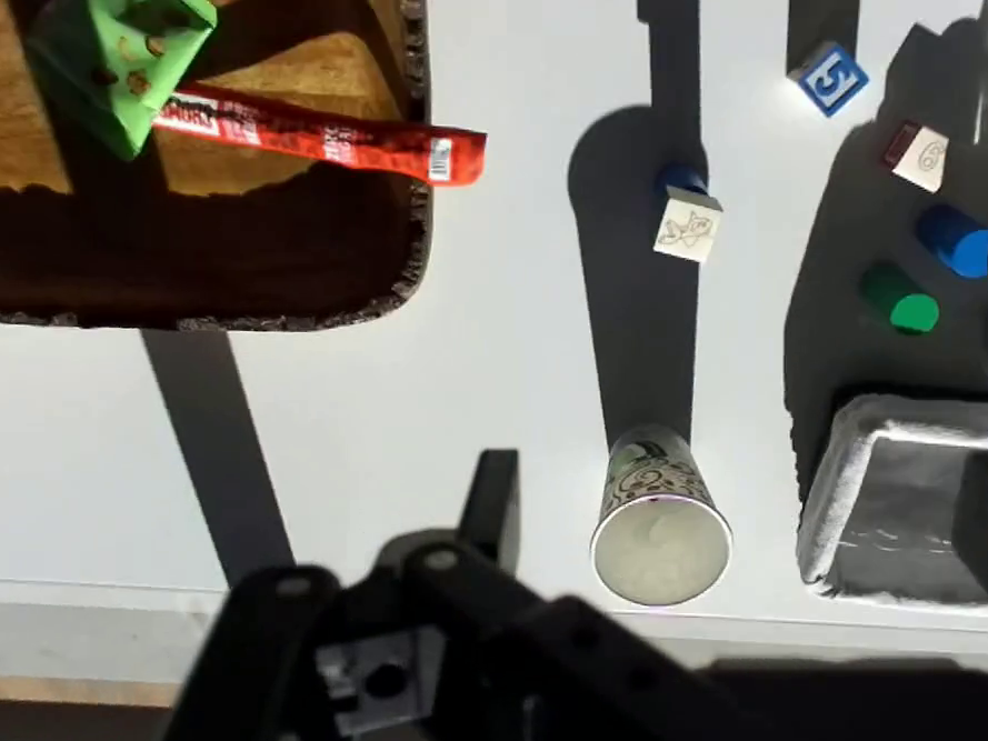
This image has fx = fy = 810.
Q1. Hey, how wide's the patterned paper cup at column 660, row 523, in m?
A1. 0.081 metres

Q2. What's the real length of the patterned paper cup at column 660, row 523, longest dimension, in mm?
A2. 118 millimetres

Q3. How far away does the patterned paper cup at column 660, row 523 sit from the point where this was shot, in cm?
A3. 51.4 centimetres

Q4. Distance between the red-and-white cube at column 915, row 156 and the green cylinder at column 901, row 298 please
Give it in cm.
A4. 8.2 centimetres

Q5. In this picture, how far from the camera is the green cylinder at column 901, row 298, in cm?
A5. 48.6 centimetres

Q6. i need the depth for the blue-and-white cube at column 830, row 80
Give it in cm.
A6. 45.7 centimetres

